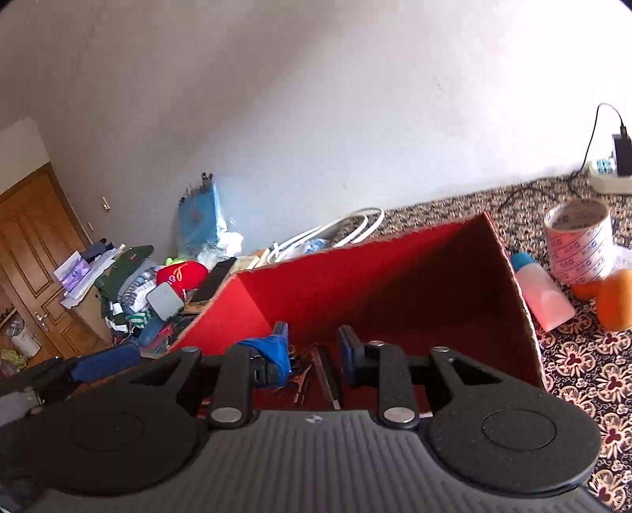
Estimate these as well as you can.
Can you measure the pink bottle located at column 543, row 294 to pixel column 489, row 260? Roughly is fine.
Approximately 9 centimetres.

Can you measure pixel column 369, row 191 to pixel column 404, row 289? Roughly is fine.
Approximately 43 centimetres.

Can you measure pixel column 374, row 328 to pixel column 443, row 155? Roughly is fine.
Approximately 41 centimetres.

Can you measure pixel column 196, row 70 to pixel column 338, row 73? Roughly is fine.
Approximately 43 centimetres.

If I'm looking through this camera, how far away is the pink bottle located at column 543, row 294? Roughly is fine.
23 centimetres.

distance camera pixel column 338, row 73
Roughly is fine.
The camera is 54 centimetres from pixel column 338, row 73.

